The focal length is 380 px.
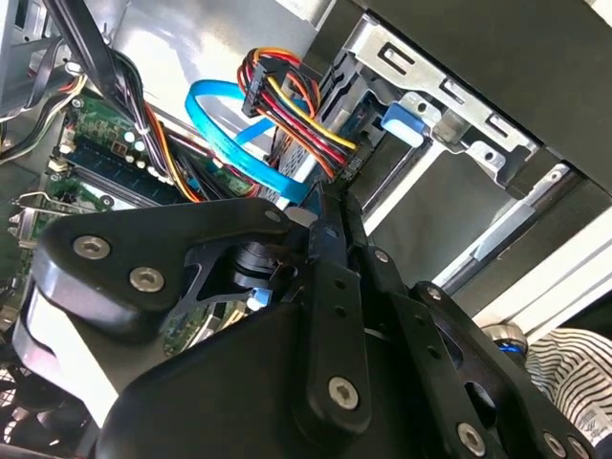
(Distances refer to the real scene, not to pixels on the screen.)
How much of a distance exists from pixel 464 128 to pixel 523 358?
36.7 centimetres

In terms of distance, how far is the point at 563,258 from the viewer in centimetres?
37.9

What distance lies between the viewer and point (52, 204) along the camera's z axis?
311 mm

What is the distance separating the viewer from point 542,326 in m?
0.433

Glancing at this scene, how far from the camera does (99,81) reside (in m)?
0.188

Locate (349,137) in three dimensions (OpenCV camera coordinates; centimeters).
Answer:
(1.9, -3.8, 15.9)

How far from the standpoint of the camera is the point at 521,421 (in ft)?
0.278

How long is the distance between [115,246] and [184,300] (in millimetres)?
26

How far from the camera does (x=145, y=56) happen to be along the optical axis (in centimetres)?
28.1

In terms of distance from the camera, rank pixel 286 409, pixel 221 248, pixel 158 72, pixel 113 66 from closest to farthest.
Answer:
pixel 286 409
pixel 221 248
pixel 113 66
pixel 158 72

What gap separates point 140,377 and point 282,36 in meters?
0.265

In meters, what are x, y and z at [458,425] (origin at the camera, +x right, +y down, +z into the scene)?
(0.029, 0.037, 0.069)

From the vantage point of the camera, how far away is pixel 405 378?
0.271 feet

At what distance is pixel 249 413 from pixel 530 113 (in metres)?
0.128

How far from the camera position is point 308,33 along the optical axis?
0.270 metres

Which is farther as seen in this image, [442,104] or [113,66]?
[113,66]

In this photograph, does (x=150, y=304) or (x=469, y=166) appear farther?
(x=469, y=166)

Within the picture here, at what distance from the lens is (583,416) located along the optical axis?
0.621m

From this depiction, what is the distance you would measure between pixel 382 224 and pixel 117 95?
20.4 cm

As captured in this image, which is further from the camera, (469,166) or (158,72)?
(158,72)

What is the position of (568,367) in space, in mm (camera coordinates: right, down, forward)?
(478, 256, 678)

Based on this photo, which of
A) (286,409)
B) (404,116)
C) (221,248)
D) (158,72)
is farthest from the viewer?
(158,72)

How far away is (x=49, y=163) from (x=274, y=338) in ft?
0.959
